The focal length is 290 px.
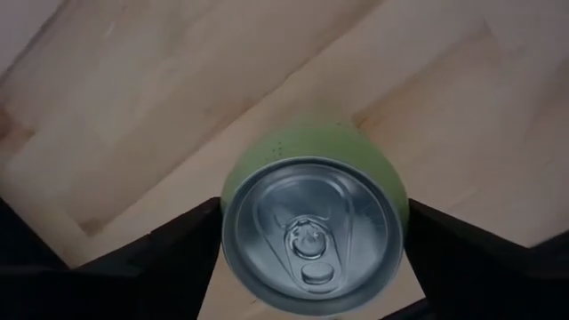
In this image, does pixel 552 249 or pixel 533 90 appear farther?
pixel 552 249

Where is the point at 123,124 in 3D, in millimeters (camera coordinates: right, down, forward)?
(-122, -28, 214)

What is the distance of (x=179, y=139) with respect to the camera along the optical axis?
0.213 meters

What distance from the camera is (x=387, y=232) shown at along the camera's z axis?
0.091 metres

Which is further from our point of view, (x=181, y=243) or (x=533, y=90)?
(x=533, y=90)

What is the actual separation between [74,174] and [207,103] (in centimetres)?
12.9

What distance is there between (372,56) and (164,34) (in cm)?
14.0

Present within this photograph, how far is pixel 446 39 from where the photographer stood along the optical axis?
0.582 feet

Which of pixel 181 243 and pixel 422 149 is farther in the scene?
pixel 422 149

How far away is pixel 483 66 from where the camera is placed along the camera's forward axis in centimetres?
17.9

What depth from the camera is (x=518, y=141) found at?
189 millimetres

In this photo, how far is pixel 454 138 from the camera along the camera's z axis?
0.632 feet

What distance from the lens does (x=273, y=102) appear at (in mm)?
199

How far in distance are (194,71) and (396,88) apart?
0.450 feet

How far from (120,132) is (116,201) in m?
0.058

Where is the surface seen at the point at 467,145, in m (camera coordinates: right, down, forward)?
(0.122, -0.012, 0.193)

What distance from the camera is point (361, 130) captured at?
0.649 ft

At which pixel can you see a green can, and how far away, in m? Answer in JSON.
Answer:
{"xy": [313, 222], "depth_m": 0.092}
